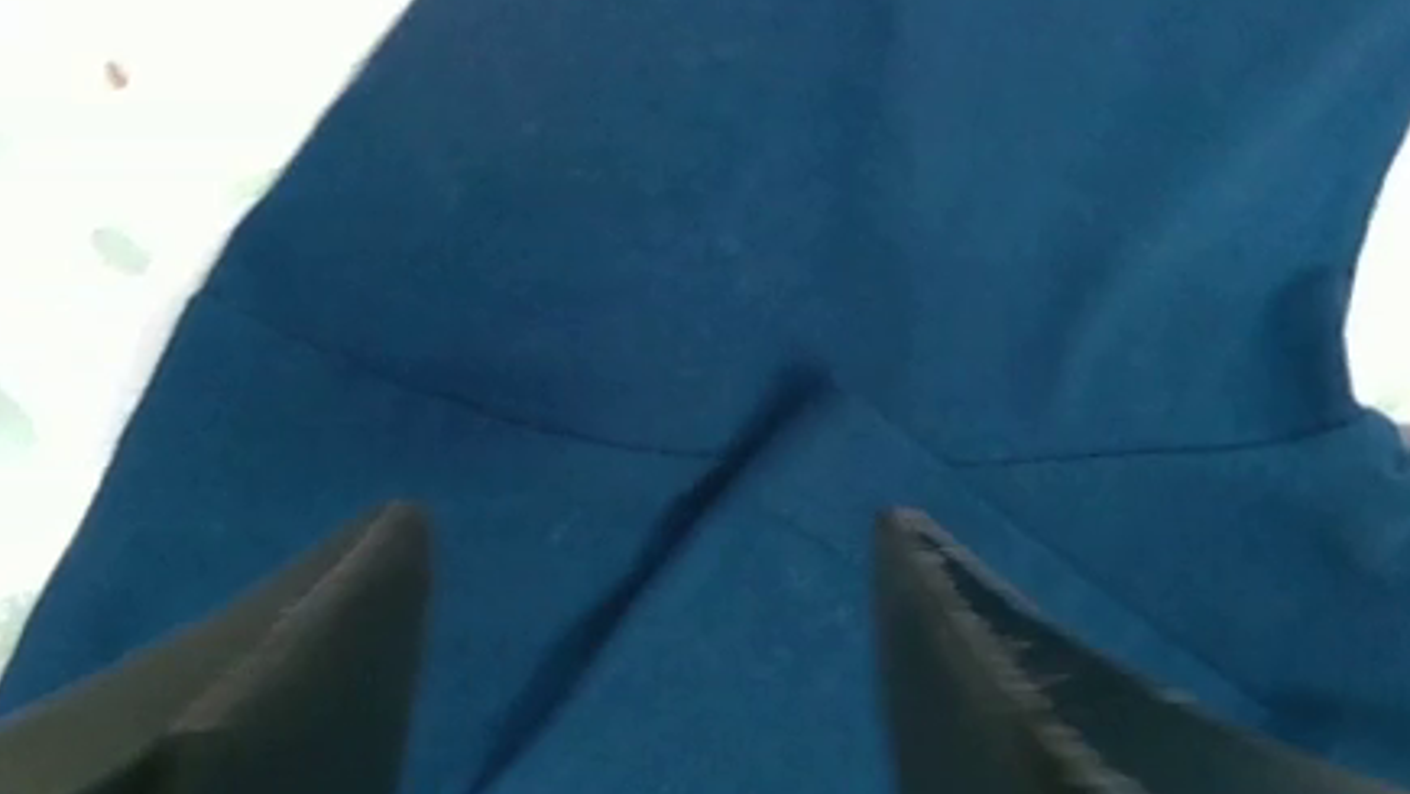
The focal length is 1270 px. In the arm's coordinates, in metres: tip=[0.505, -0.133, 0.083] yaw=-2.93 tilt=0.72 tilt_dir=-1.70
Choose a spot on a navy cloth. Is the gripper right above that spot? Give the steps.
Navy cloth: at (899, 108)
Going straight down, the gripper lands at: (548, 404)
Gap right in the picture ≈ 0.062 m
Gap up in the picture ≈ 0.049 m
Picture right, in the arm's axes = (cos(yaw), sin(yaw)) = (cos(-2.93), sin(-2.93)) = (-0.978, -0.210)
Picture up, in the arm's axes = (-sin(yaw), cos(yaw)) = (0.210, -0.978)
Move = gap right * picture right + gap up * picture up = 0.062 * (-0.978, -0.210) + 0.049 * (0.210, -0.978) = (-0.050, -0.061) m
New position = tip + move = (0.505, -0.133) + (-0.050, -0.061) = (0.455, -0.194) m
Distance to move = sqrt((-0.050)^2 + (-0.061)^2) = 0.079 m
Lined up (within 0.02 m)? 0.079 >= 0.02, so no
